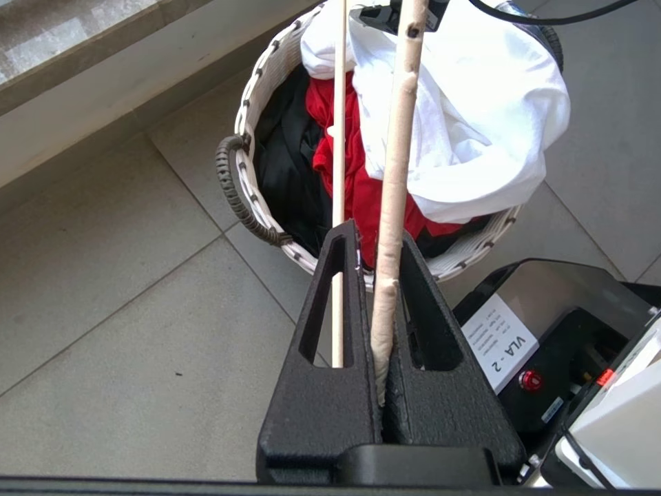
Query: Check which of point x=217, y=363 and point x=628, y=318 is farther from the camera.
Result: Point x=217, y=363
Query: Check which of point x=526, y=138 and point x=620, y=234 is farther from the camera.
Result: Point x=620, y=234
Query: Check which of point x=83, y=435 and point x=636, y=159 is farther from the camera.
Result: Point x=636, y=159
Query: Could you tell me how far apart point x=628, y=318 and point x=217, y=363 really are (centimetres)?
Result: 64.2 cm
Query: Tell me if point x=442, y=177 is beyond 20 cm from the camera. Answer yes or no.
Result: Yes
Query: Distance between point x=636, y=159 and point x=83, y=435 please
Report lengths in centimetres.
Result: 123.6 cm
